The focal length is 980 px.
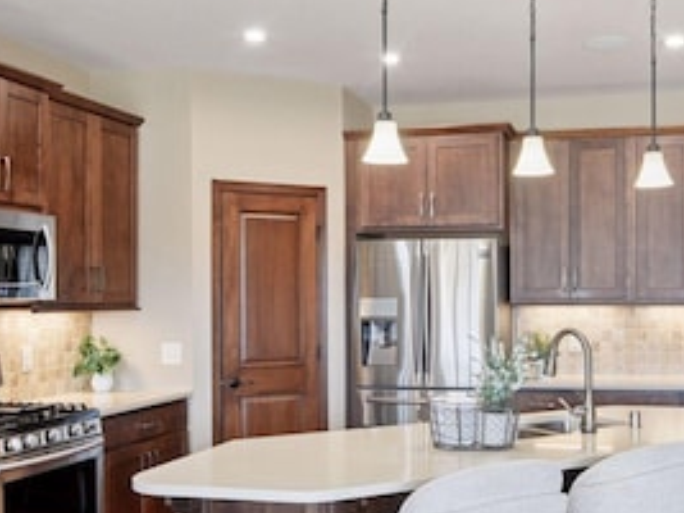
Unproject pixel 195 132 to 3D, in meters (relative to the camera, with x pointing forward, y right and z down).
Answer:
(5.80, -0.83, -0.71)

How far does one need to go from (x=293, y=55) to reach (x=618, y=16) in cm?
178

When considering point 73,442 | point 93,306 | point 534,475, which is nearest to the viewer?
point 534,475

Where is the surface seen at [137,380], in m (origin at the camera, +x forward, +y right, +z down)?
(5.78, -1.17, 0.72)

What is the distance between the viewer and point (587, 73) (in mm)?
5664

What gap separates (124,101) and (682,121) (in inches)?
134

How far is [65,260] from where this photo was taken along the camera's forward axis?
513cm

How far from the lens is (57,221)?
507 cm

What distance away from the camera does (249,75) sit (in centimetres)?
592

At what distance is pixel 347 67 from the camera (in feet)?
18.6

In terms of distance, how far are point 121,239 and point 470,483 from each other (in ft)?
11.9

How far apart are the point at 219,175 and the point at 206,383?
1.20 m

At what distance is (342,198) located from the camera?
6.09 meters

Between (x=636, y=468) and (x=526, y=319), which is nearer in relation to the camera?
(x=636, y=468)

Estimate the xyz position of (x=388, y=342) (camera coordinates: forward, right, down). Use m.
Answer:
(5.83, 0.28, 0.51)

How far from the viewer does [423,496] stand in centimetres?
243

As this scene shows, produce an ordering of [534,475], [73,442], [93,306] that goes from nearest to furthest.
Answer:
1. [534,475]
2. [73,442]
3. [93,306]

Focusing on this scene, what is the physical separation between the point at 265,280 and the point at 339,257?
48 centimetres

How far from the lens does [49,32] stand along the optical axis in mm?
5125

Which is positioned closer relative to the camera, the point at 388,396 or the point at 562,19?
the point at 562,19

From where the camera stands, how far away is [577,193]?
5.94 m

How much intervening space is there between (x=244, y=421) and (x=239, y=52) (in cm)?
208

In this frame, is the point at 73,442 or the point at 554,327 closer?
the point at 73,442
